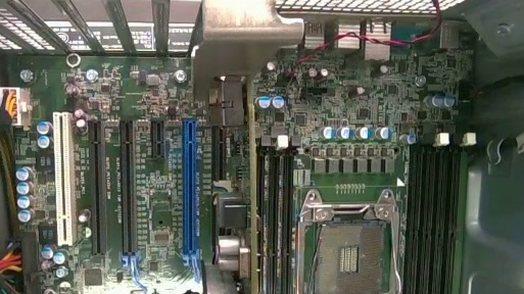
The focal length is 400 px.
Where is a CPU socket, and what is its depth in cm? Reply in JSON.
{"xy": [351, 255], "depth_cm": 29.1}
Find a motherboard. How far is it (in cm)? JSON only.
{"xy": [153, 116], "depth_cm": 27.0}
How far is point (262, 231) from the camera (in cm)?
28.1
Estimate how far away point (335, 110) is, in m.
0.280
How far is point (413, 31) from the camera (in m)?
0.267
